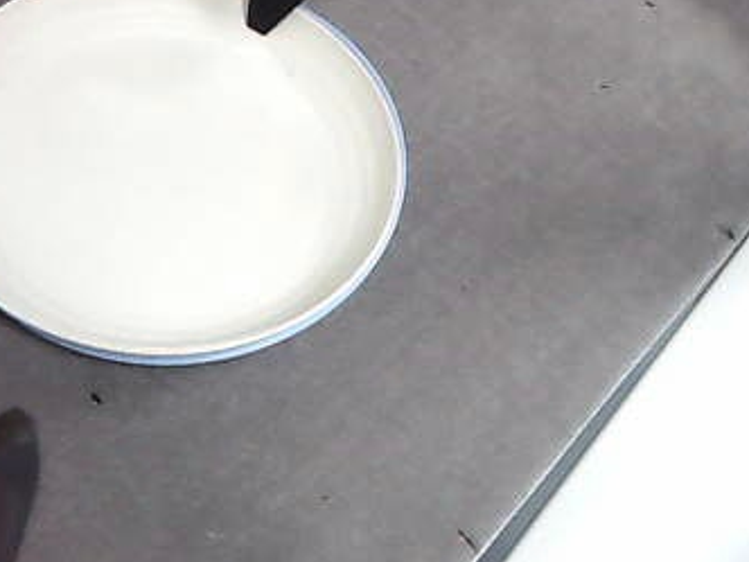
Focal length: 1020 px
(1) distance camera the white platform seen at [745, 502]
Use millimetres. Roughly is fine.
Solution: 450 mm
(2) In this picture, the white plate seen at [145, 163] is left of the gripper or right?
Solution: Left
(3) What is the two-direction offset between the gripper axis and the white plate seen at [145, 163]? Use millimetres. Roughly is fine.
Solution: Left by 128 mm; down by 85 mm
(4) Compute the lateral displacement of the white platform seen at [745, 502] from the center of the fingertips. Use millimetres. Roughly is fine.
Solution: Right by 141 mm
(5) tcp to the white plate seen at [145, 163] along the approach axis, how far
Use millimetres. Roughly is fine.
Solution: 341 mm
